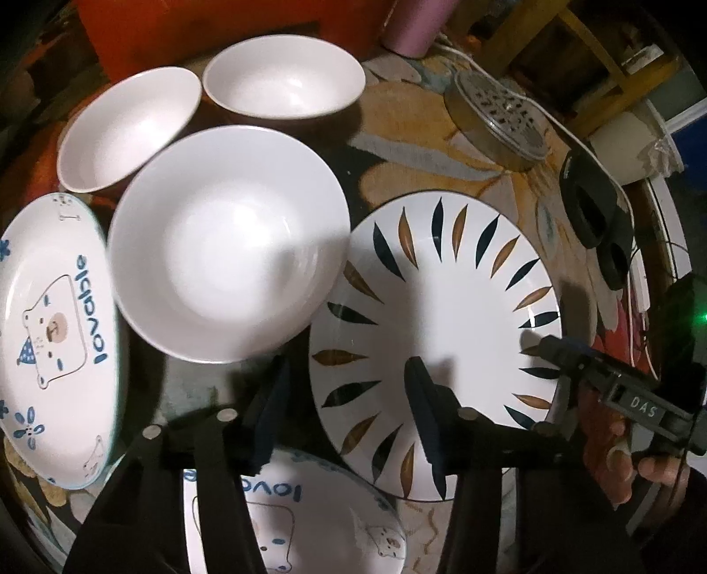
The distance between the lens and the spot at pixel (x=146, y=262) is 10.4 centimeters.
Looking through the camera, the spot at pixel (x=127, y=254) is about 9.3 centimeters away.
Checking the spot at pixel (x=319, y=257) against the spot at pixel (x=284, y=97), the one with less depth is the spot at pixel (x=319, y=257).
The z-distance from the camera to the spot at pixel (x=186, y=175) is 11.2 centimeters.
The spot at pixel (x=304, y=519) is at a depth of 12.2 centimeters.
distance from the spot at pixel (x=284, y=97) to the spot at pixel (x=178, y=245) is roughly 13.5 centimeters
